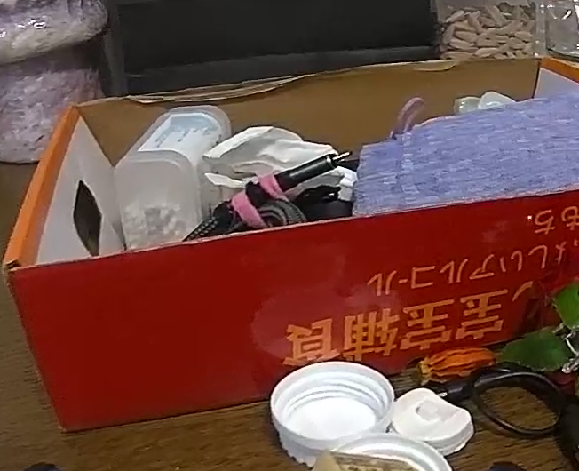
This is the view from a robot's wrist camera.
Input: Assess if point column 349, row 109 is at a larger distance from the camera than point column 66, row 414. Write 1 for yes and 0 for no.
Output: 1
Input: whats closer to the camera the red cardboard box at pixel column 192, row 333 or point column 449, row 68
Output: Should be the red cardboard box at pixel column 192, row 333.
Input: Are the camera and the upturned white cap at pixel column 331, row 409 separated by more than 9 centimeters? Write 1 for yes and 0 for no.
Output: 1
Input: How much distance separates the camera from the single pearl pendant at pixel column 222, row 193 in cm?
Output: I can't spot any single pearl pendant.
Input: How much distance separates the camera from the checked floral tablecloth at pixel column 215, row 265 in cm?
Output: I don't see the checked floral tablecloth anywhere in the frame.
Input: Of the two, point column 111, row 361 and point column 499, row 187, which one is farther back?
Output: It would be point column 499, row 187.
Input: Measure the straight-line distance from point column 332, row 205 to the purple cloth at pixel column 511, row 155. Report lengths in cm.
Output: Looks like 8.4 centimeters.
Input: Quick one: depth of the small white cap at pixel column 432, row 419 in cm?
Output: Roughly 21.2 centimeters.
